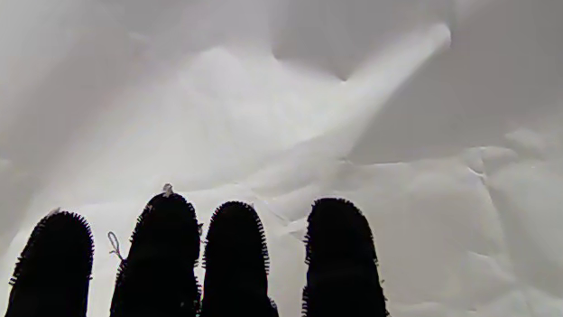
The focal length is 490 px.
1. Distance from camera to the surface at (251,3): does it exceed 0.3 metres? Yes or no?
Yes
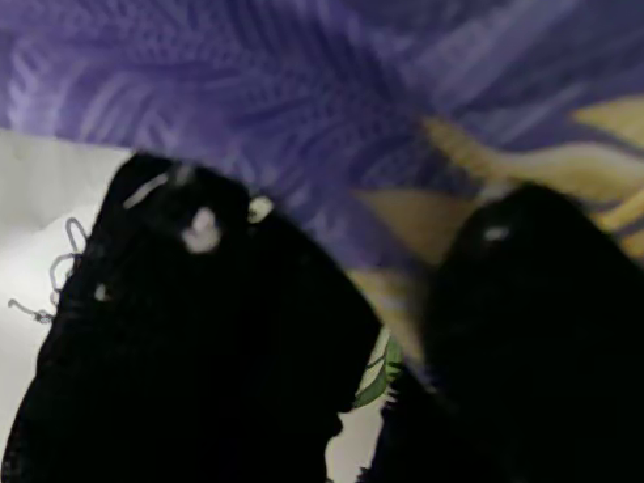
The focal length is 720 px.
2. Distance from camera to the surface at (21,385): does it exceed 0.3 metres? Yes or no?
Yes
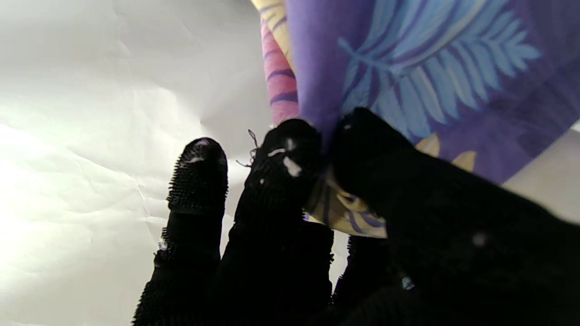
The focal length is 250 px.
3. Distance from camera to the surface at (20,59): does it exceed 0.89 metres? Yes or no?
No
